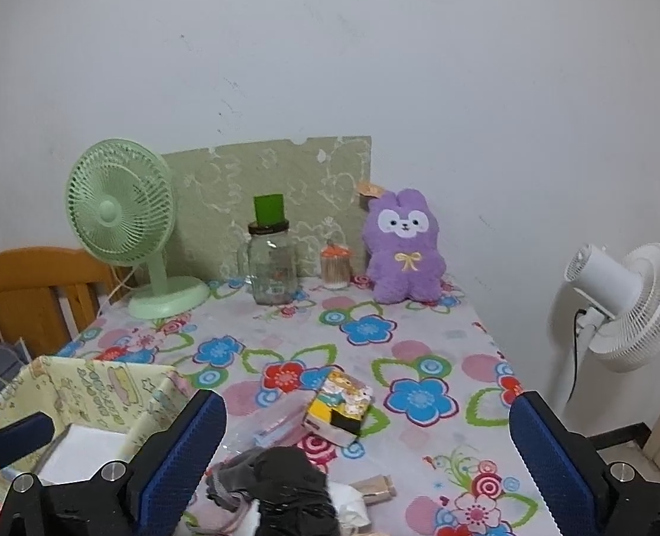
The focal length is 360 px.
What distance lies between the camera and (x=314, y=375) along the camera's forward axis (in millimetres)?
430

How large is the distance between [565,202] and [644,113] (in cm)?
35.6

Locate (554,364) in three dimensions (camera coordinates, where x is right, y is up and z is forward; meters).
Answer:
(0.593, -0.252, 0.809)

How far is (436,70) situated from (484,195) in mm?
275

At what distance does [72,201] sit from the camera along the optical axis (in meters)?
0.505

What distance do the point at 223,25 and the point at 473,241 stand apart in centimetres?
69.8

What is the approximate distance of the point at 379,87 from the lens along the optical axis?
636 mm

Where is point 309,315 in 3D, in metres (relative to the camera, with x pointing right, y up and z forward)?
(-0.033, -0.077, 0.584)

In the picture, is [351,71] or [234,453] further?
[351,71]

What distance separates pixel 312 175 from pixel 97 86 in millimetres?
570

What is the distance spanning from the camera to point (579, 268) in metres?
0.580

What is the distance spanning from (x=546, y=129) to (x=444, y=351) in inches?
21.27

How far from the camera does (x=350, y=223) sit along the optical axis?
0.727 metres

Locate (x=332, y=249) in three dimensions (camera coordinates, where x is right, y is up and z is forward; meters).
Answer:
(0.004, 0.033, 0.650)

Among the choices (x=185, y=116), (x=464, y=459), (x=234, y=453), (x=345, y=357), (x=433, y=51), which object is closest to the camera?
(x=464, y=459)

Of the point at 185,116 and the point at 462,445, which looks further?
the point at 185,116

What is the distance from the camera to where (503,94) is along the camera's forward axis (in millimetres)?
618

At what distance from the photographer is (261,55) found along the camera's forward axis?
2.049 feet

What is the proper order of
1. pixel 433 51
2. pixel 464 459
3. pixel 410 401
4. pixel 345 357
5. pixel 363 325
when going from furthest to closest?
pixel 433 51 > pixel 363 325 > pixel 345 357 > pixel 410 401 > pixel 464 459

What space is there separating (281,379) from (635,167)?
0.907 meters

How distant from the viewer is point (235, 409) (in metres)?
0.375

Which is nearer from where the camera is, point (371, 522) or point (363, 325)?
point (371, 522)

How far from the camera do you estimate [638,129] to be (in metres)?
0.596
